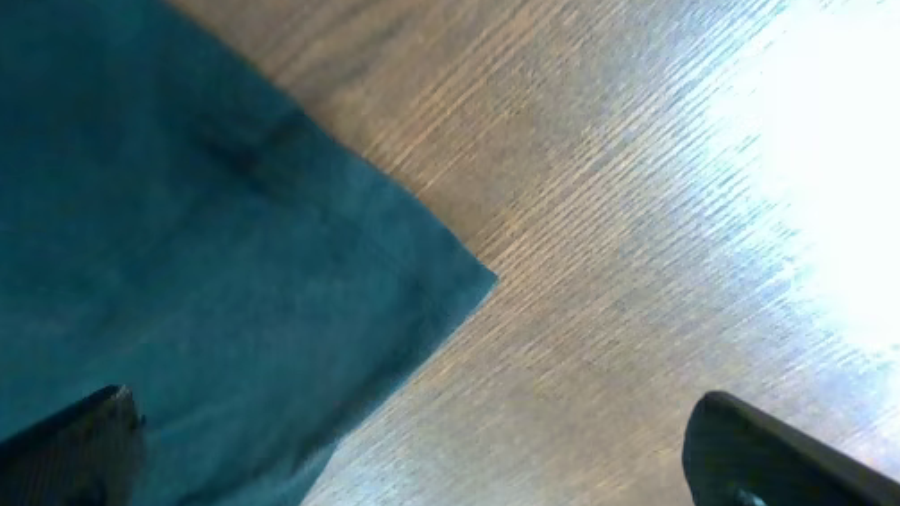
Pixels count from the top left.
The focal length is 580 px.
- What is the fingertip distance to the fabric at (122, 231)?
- 6.1 inches.
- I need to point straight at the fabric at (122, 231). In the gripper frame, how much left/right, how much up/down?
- 4.1 inches to the left / 0.9 inches down.
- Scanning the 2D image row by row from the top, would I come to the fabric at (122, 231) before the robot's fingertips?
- Yes.
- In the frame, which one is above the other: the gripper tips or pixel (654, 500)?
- The gripper tips.
